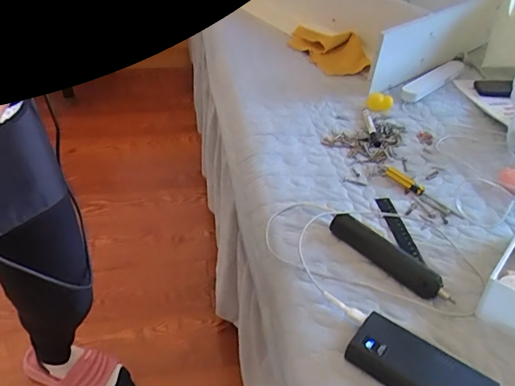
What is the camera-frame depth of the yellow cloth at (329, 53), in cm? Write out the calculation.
Edge pixels: (290, 46), (367, 56)
Physical size across the line of sight ≈ 19.2 cm
Size in the image = √((367 - 290)² + (56 - 46)²) = 78 px
Focal length ≈ 460 px
Distance = focal length · physical size / size in the image = 460 · 19.2 / 78 = 113.2 cm
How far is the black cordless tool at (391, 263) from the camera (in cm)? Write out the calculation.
Edge pixels: (332, 220), (454, 302)
Physical size across the line of sight ≈ 19.3 cm
Size in the image = √((454 - 332)² + (302 - 220)²) = 147 px
Distance = focal length · physical size / size in the image = 460 · 19.3 / 147 = 60.4 cm
